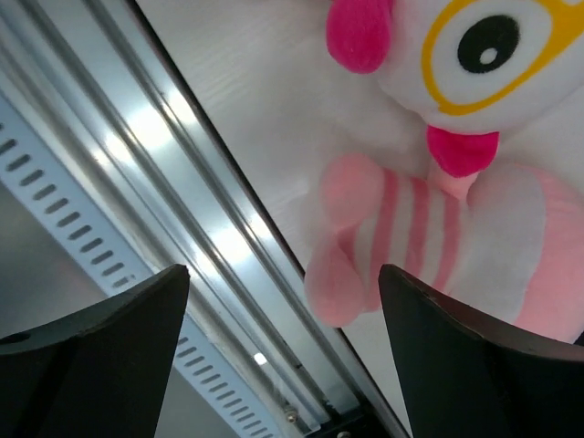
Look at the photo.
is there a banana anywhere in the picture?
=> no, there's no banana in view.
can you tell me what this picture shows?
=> two dark gripper fingers are above a pink and white striped plush toy and another plush with a big yellow-ringed eye on a pale surface, next to shiny metal rails and a slotted metal strip.
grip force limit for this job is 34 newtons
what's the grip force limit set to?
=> it's set to 34 newtons.
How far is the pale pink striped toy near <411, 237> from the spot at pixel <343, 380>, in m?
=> 0.173
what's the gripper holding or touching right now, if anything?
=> it doesn't look like it's holding anything, the fingers are open.
